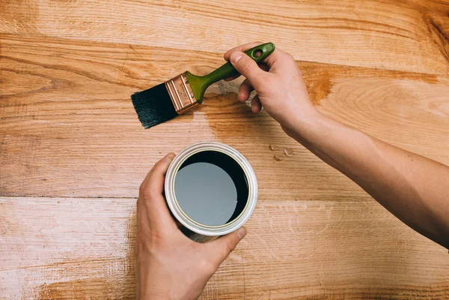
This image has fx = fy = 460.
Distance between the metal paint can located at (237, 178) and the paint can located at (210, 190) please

around 3 cm

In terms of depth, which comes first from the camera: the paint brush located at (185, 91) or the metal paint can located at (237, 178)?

the metal paint can

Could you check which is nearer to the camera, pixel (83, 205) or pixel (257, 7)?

pixel (83, 205)

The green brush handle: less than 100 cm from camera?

yes

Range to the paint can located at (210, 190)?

around 53 cm

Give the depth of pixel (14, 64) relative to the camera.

around 62 cm

